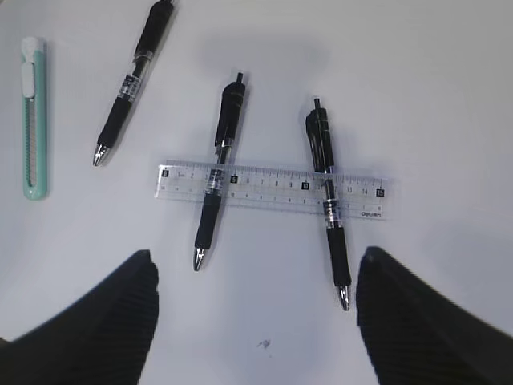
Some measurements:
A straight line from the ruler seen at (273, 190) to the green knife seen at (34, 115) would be 19 centimeters long.
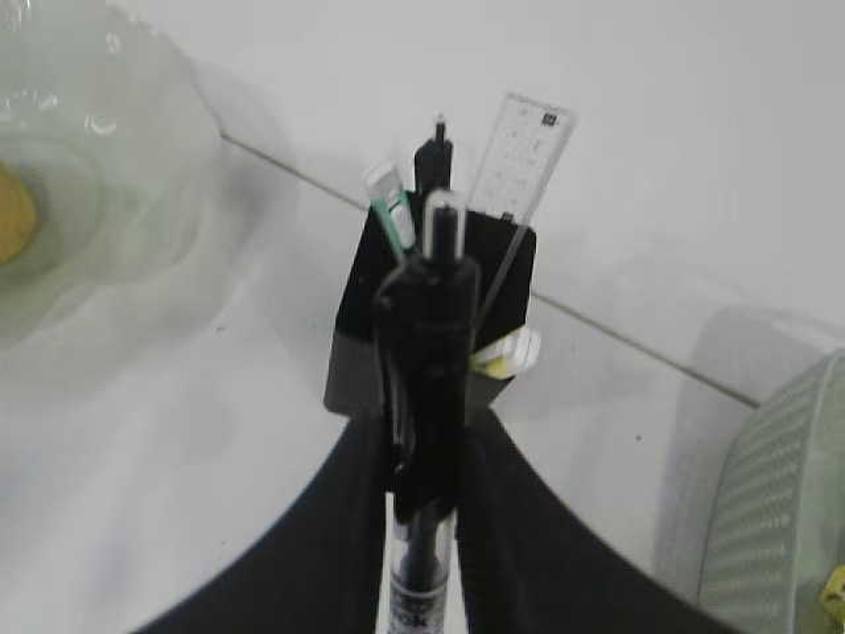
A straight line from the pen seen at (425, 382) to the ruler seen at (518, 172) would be 18 centimeters long.
